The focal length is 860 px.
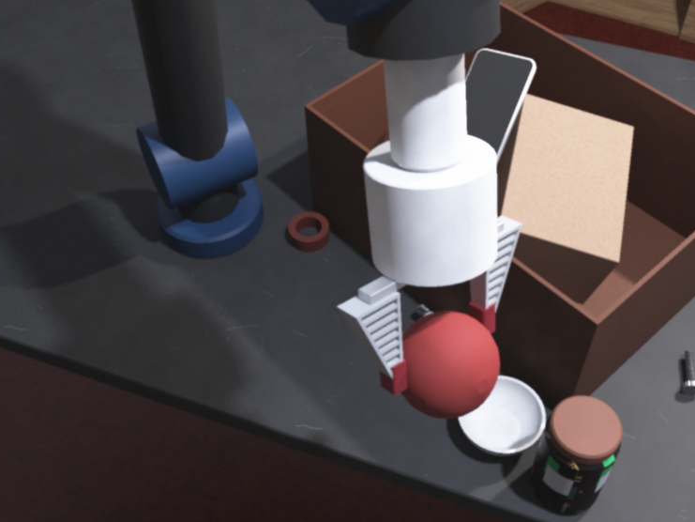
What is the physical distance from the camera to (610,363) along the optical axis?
2.885 ft

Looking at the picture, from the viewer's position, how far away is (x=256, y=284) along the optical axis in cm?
100.8

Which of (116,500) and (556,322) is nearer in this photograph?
(556,322)

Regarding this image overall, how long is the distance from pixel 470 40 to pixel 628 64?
937 mm

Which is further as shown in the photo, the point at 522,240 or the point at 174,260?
the point at 174,260

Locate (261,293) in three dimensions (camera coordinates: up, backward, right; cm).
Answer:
(-3.8, -99.9, -10.0)

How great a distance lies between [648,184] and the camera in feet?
3.38

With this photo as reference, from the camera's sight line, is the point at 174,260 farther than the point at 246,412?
Yes

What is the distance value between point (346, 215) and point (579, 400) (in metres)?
0.37

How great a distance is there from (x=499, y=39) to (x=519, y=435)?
0.51m

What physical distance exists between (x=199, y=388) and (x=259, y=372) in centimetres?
6.6

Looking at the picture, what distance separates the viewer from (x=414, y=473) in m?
0.85

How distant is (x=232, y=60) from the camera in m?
1.27

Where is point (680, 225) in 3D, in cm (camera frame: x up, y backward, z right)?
(4.2, -102.6, 39.8)

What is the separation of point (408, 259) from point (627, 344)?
0.50 meters

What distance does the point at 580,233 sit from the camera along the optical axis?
0.88 m

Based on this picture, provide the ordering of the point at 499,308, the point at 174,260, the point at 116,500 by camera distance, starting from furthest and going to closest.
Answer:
1. the point at 116,500
2. the point at 174,260
3. the point at 499,308

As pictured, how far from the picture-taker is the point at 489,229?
459mm

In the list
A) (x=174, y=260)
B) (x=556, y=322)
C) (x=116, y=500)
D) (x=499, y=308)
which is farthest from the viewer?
(x=116, y=500)

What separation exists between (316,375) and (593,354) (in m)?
0.29

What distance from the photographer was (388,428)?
884mm

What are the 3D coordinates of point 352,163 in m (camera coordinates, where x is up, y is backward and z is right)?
(0.105, -0.936, 0.005)

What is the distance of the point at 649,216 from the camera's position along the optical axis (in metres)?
1.05
